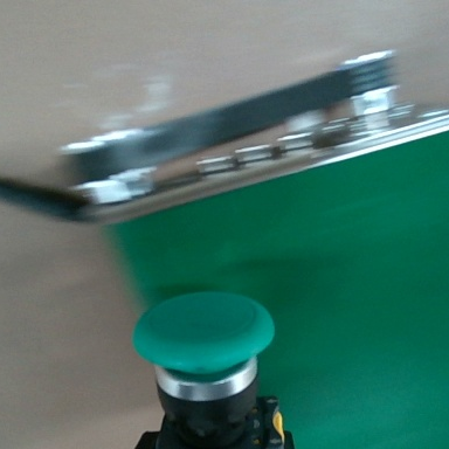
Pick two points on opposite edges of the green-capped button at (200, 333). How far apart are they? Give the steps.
True size ≈ 4.0 cm
Edge pixels: (135, 333), (273, 333)
Apparent size = 273 - 135 = 138 px
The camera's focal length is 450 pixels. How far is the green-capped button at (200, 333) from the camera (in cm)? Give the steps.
Depth = focal length · true size / apparent size = 450 · 4.0 / 138 = 13.0 cm
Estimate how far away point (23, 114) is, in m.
0.198
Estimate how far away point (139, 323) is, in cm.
13.5
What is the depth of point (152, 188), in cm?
15.8
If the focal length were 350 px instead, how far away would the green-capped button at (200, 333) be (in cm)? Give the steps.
Depth = focal length · true size / apparent size = 350 · 4.0 / 138 = 10.1 cm
